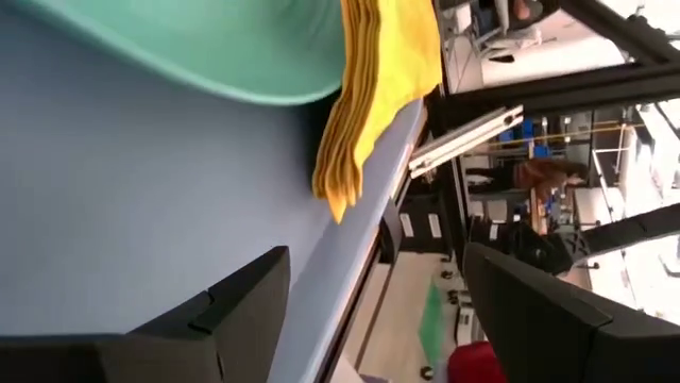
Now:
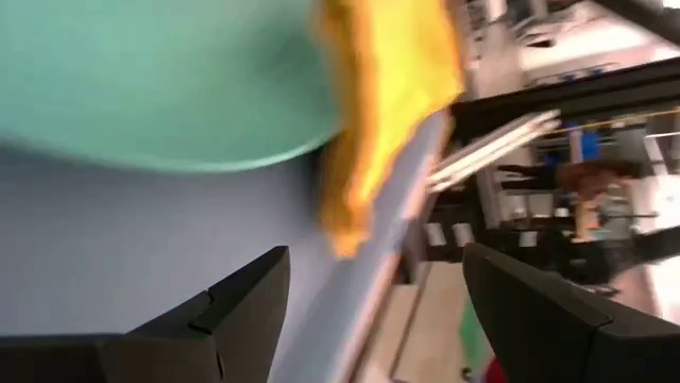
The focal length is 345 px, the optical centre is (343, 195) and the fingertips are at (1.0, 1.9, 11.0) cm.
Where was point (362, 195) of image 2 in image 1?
[356, 156]
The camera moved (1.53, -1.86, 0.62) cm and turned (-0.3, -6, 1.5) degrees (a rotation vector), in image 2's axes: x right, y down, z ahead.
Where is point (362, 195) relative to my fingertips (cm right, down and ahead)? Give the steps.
In image 1: (356, 156)
Lens distortion: small
Without the rotation = (356, 156) rotated by (0.3, 6, -1.5) degrees = (391, 153)
Shift in y = 153 - 195 = -42 px
Pixels from centre = 153 - 195 = -42 px
Depth = (focal length * move down - pixels from centre * move ahead) / shift = (345 * (-1.86) - (-42) * 0.62) / (-42) = (-641.7 - (-26.04)) / (-42) = -615.66 / (-42) = 14.7 cm
Right of the camera = (x - centre x) * depth / focal length = (362 - 343) * 14.7 / 345 = 0.8 cm
Down from the camera = (y - centre y) * depth / focal length = (195 - 195) * 14.7 / 345 = 0.0 cm
Offset = (right, down, depth) - fingertips = (0.8, 0.0, 14.7) - (1.0, 1.9, 11.0) = (-0.2, -1.9, 3.7) cm
If I closed now, would that point be between the fingertips? no
